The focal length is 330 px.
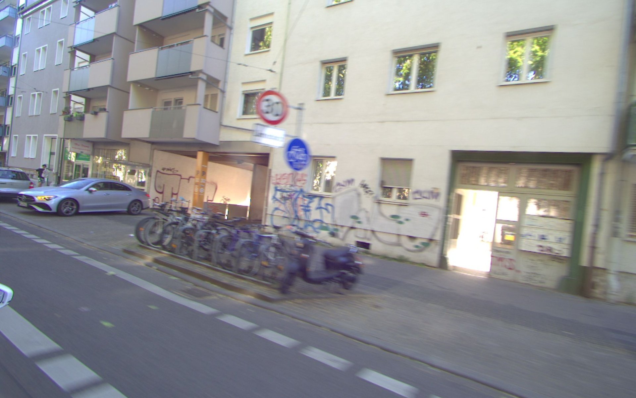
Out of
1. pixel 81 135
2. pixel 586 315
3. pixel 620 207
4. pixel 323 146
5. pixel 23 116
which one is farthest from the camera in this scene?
pixel 23 116

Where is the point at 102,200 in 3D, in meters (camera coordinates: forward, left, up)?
(12.92, 8.57, 0.27)

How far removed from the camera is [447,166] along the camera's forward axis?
31.7 ft

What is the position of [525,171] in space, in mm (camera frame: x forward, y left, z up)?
(9182, -5789, 971)

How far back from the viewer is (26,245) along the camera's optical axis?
23.0ft

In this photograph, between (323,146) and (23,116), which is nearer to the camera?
(323,146)

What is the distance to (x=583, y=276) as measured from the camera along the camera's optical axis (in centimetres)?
806

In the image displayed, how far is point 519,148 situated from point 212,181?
17.7 metres

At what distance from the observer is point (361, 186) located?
11077mm

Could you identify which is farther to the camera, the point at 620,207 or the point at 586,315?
the point at 620,207

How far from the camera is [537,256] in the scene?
8933mm

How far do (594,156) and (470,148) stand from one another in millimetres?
2801

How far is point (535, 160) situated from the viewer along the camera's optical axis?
8.77 metres

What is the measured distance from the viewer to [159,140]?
16605 millimetres

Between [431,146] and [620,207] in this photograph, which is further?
[431,146]

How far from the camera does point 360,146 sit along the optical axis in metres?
11.2

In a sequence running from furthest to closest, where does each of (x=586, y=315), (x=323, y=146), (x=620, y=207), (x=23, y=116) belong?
(x=23, y=116) → (x=323, y=146) → (x=620, y=207) → (x=586, y=315)

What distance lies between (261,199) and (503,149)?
13672mm

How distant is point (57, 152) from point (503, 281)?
31.1 metres

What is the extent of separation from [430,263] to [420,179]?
96.9 inches

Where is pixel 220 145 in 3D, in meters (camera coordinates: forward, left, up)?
(15.17, 4.62, 2.78)

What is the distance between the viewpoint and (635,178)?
7.68 metres

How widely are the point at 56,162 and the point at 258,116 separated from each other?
28149 mm
